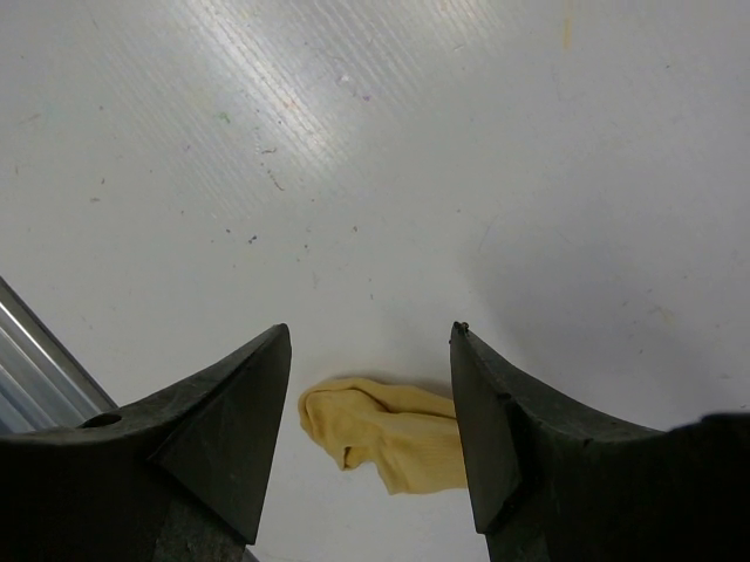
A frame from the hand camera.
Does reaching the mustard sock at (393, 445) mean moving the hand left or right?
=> right
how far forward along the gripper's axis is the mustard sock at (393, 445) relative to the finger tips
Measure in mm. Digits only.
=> 18
